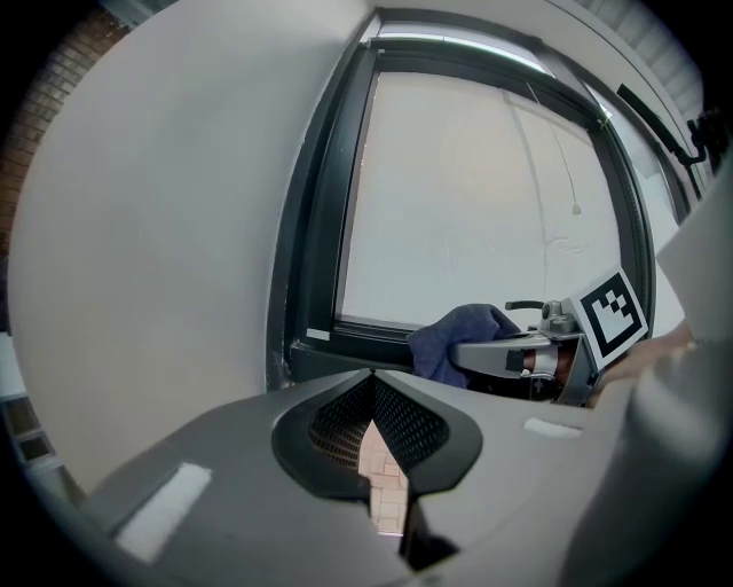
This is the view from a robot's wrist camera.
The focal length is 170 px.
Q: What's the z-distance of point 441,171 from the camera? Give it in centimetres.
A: The camera is 29.8 centimetres from point 441,171.
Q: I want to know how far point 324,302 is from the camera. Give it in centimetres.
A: It's about 23.7 centimetres away.
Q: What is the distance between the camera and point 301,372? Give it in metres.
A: Roughly 0.243 metres from the viewpoint.
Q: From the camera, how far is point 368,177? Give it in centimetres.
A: I'd estimate 31.8 centimetres.
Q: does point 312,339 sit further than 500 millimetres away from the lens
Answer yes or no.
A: No
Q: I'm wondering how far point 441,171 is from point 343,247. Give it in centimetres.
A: Straight line: 26.4 centimetres.
